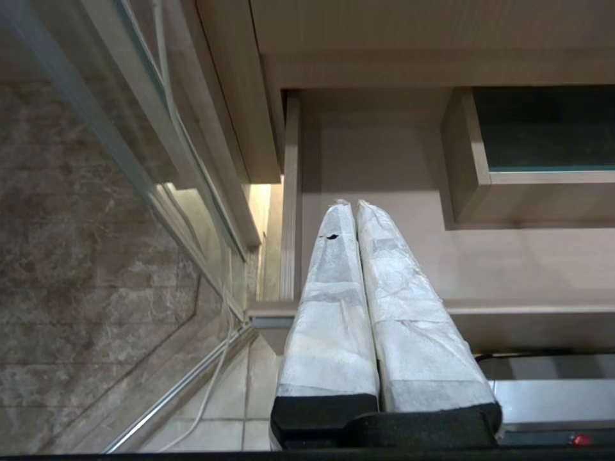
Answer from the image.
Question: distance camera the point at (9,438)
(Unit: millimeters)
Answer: The point at (9,438) sits about 754 millimeters away.

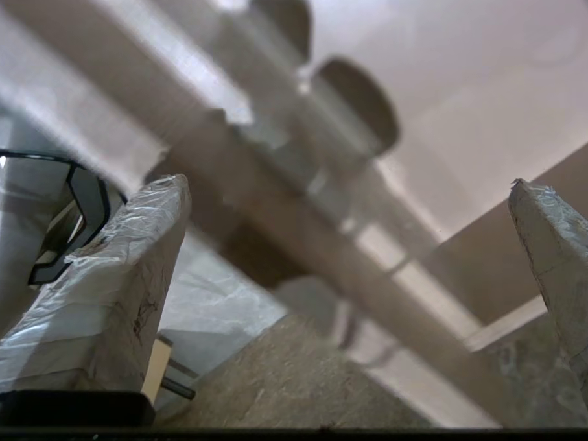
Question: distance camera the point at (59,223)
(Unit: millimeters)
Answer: The point at (59,223) sits about 450 millimeters away.

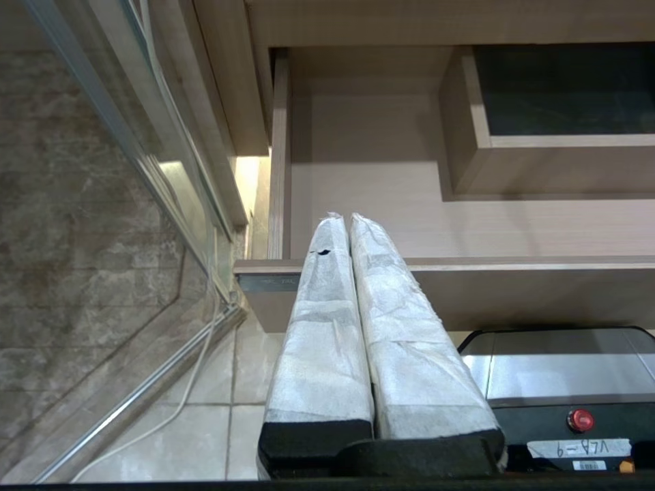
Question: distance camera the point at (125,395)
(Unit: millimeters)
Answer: The point at (125,395) sits about 755 millimeters away.

